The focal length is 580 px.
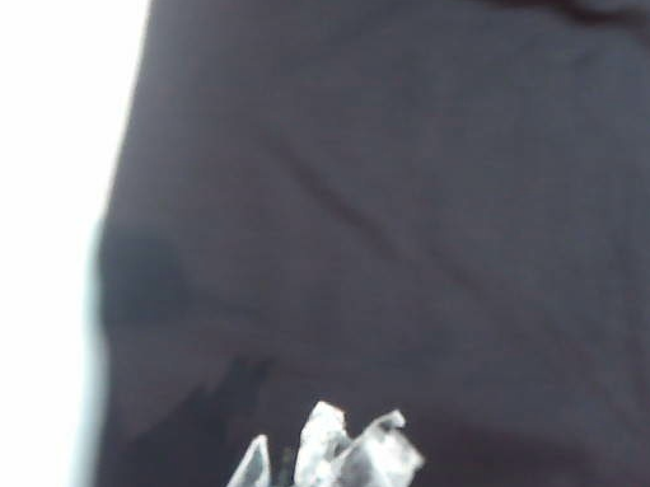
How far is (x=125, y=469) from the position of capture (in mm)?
154

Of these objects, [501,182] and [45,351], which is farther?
[501,182]

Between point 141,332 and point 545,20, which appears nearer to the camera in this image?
point 141,332

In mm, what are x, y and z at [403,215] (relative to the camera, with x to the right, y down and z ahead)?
(31, -11, 226)

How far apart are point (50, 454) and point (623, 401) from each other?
0.270m

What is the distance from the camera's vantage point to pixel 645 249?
339 mm

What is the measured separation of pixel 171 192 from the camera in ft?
0.559

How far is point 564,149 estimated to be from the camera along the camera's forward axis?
303 millimetres

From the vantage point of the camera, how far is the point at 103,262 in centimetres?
15.7

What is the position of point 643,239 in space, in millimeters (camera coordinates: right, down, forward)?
(187, -2, 339)

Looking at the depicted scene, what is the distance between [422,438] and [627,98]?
25.6 cm

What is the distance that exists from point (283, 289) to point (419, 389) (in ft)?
0.228

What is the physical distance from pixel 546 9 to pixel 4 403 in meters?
0.305

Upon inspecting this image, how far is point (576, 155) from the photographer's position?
0.309m

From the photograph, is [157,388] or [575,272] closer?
[157,388]

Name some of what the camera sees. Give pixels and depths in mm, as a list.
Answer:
- T-shirt (421, 215): 232 mm

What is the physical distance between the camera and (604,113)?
33.2 cm

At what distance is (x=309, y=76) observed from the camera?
20.8 centimetres
